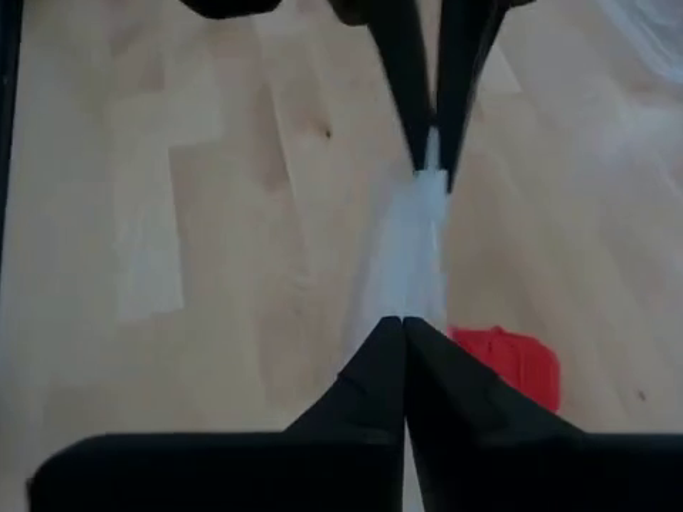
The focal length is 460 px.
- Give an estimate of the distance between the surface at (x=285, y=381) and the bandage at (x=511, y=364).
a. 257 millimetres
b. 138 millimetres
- b
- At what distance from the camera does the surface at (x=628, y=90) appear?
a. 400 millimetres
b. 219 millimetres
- a
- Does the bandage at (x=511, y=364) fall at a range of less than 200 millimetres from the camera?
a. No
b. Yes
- a
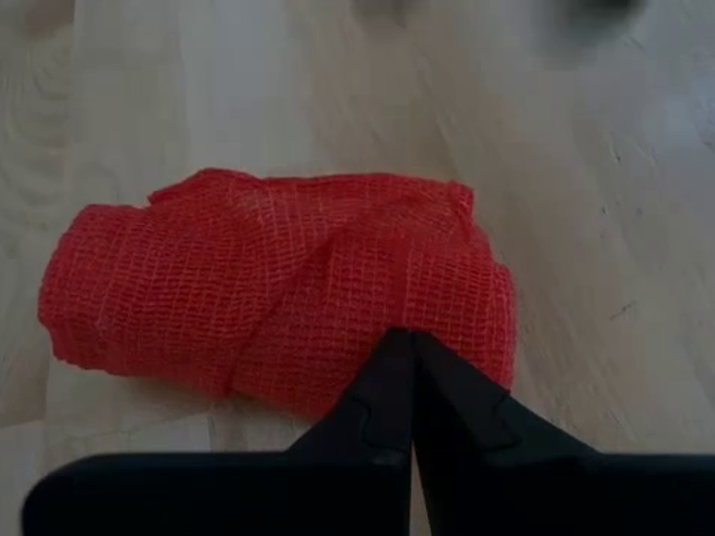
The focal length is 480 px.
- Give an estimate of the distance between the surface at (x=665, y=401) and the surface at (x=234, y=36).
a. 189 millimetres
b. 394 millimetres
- a
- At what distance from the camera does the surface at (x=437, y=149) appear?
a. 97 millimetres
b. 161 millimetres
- b
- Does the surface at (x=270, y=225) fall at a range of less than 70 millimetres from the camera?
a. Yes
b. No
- b
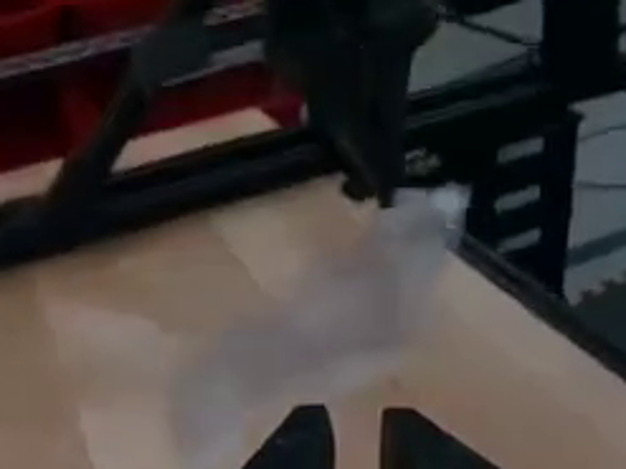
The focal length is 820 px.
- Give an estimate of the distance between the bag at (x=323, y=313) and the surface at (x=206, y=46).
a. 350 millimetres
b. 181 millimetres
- b
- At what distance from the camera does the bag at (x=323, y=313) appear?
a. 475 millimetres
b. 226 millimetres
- a
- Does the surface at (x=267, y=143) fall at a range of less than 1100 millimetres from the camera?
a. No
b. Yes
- b
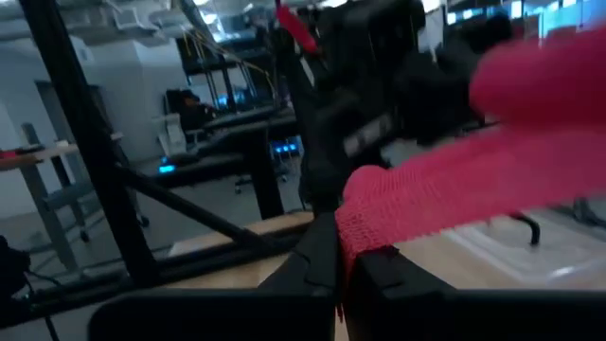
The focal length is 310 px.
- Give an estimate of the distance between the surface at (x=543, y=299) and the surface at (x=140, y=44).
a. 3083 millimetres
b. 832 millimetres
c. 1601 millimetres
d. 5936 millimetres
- d
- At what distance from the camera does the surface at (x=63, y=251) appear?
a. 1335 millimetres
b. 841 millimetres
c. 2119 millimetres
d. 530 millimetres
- c
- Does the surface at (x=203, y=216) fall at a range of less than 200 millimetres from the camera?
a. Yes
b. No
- b
